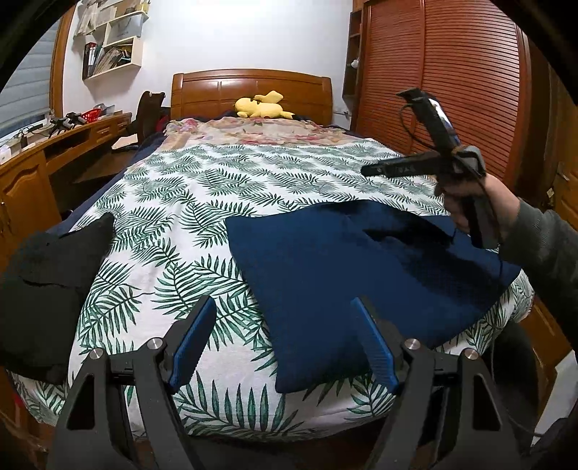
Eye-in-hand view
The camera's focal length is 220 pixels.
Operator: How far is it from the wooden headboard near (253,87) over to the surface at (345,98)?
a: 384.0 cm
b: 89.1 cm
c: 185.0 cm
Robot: b
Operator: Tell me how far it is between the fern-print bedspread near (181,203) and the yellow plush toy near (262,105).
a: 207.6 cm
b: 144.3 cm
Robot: b
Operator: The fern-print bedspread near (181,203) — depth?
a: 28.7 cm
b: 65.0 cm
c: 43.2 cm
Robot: c
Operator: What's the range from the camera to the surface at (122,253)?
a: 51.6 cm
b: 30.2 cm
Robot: b
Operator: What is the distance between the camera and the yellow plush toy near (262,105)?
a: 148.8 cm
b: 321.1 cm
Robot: a
